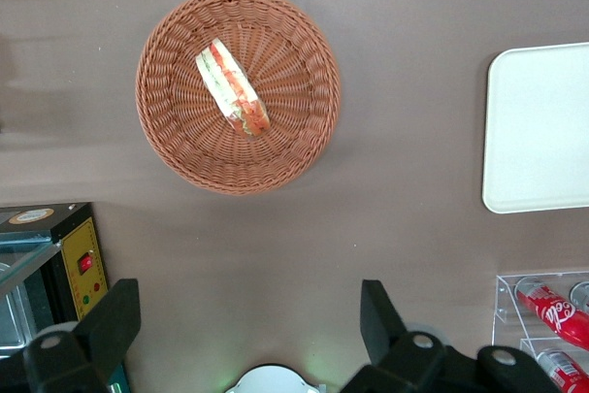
the sandwich forward distance from tips along the gripper's pointing direction - 34.3 cm
the sandwich left-right relation to gripper - left
EE-frame vertical error the sandwich - up by 9.7 cm
